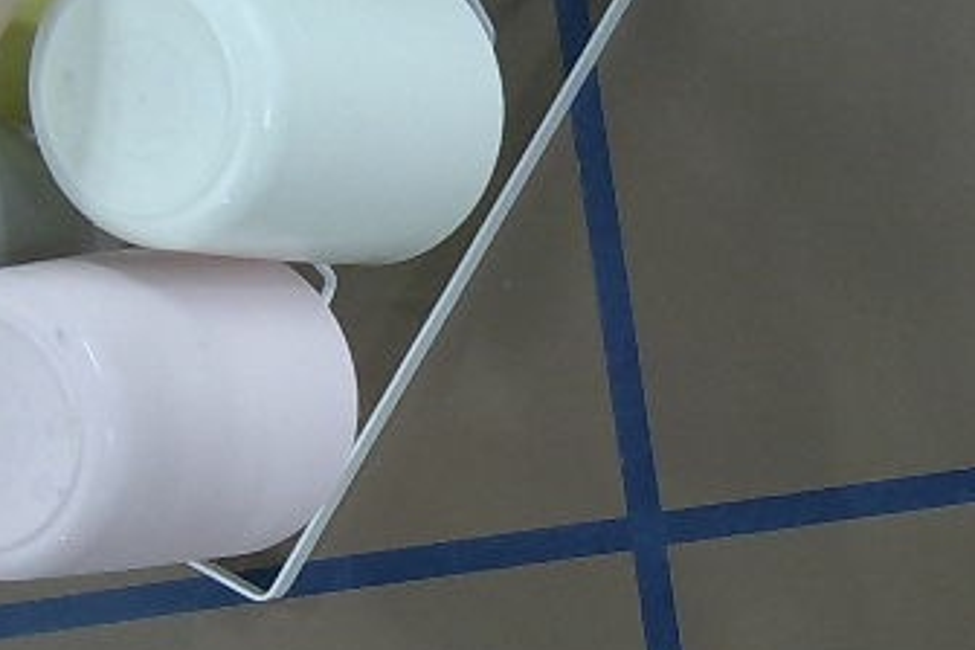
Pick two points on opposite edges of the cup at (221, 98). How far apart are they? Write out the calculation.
Actual size: about 10.2 cm
Opposite edges: (32, 91), (501, 110)
Size in the image = sqrt((501 - 32)^2 + (110 - 91)^2) = 469 px
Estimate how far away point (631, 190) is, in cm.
40.6
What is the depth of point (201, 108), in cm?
25.1
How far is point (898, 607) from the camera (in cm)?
39.0
